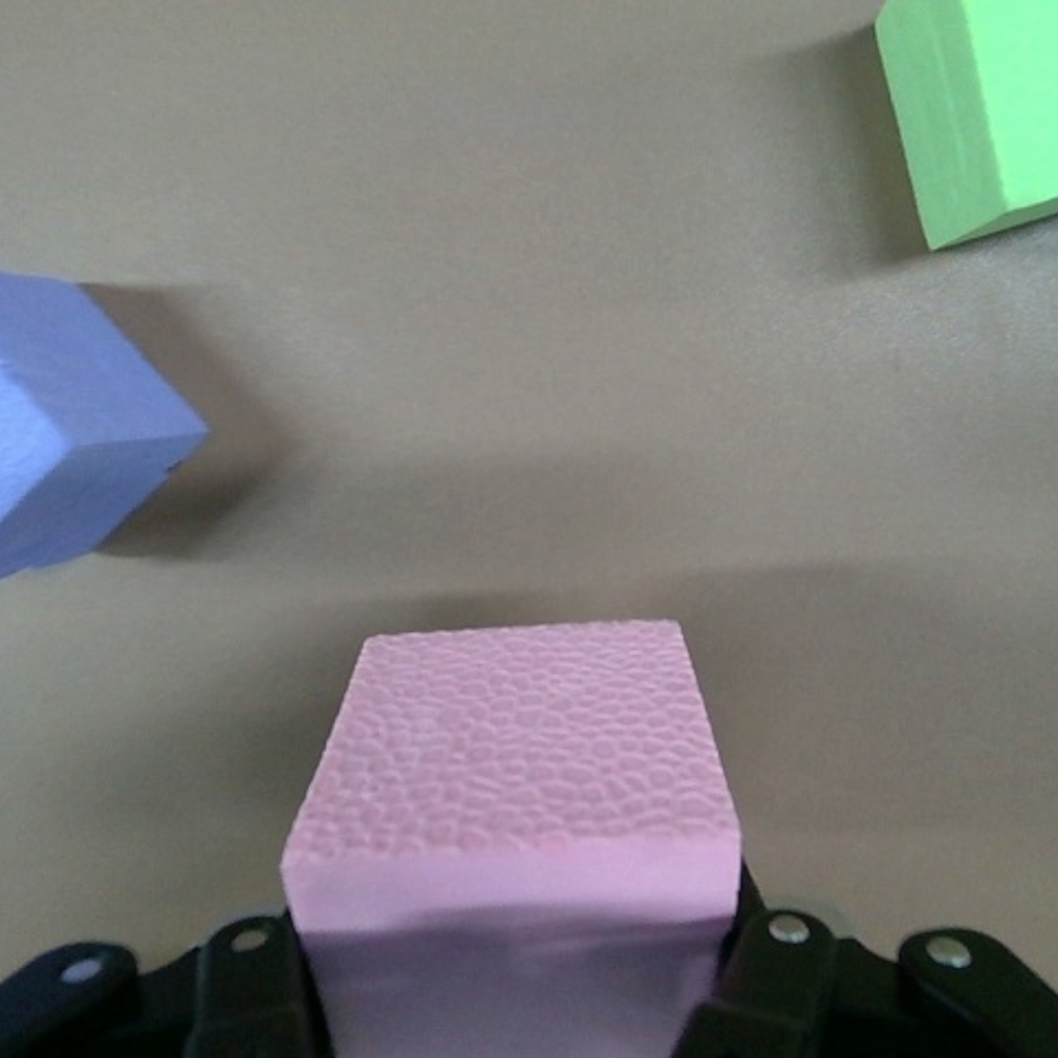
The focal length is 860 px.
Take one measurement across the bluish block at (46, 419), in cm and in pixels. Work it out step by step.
Real span ~ 8.0 cm
Edges: (46, 278), (46, 565)
Apparent span = 565 - 278 = 287 px
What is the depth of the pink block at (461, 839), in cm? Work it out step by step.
Real span ~ 5.7 cm
Edges: (289, 839), (739, 839)
Apparent span = 739 - 289 = 450 px
Depth = focal length * real span / apparent span = 860 * 5.7 / 450 = 10.9 cm
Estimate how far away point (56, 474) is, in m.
0.205
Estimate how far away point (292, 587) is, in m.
0.262
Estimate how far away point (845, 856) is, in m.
0.259
